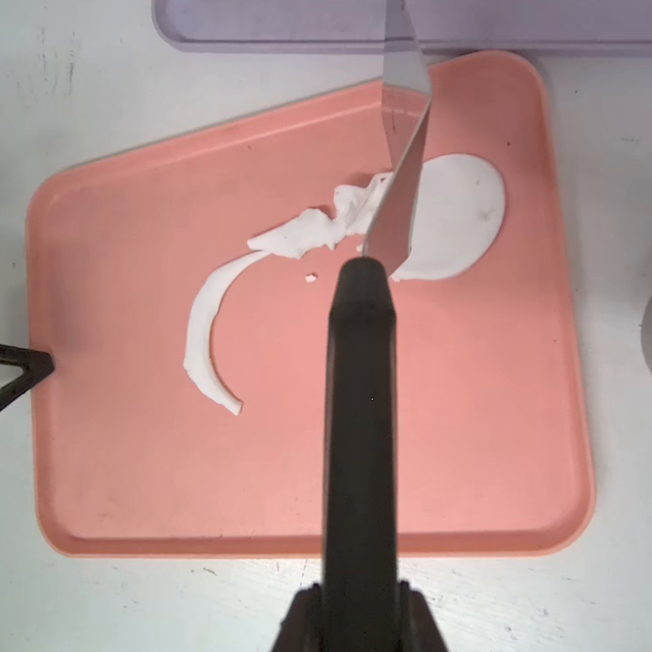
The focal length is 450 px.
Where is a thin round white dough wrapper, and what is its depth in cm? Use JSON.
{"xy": [459, 212], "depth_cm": 27.4}
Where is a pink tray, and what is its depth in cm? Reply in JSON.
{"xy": [161, 475], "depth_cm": 32.1}
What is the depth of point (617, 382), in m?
0.248
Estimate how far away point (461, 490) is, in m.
0.266
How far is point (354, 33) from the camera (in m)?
0.300
